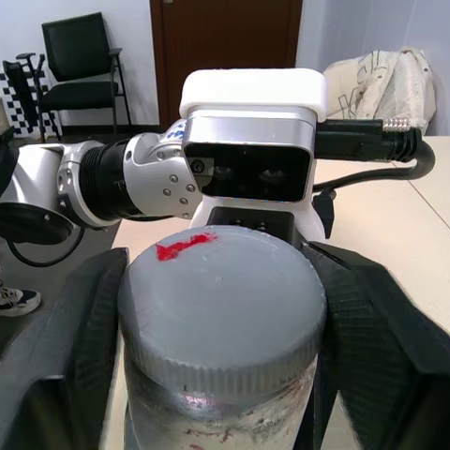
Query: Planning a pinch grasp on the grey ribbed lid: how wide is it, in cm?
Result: About 4.4 centimetres
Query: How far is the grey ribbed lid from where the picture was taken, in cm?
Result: About 7.6 centimetres
